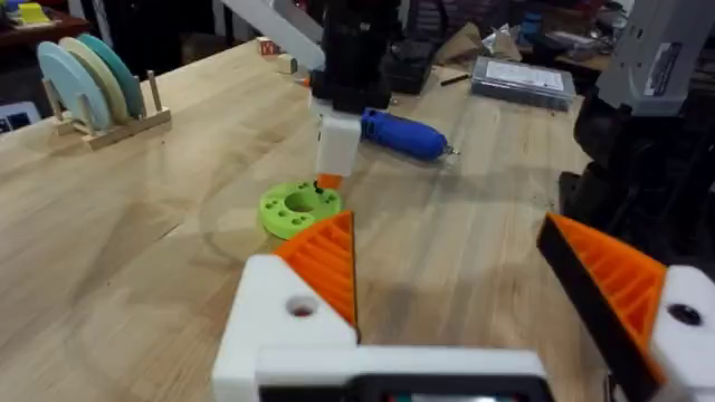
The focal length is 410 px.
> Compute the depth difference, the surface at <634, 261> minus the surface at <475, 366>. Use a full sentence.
How much farther the surface at <634, 261> is than the surface at <475, 366> from the camera: 6.5 cm.
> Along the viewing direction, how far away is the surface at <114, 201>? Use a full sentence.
The camera is separated from the surface at <114, 201> by 44.4 cm.
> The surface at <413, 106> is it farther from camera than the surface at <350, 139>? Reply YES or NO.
YES.
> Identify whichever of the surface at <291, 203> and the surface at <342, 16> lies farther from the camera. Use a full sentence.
Of the surface at <291, 203> and the surface at <342, 16>, the one sitting further away is the surface at <291, 203>.
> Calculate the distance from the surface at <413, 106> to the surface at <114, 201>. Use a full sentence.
The surface at <413, 106> and the surface at <114, 201> are 50.5 cm apart.
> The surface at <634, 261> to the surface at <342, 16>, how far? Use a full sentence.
The actual distance between the surface at <634, 261> and the surface at <342, 16> is close to 24.6 cm.
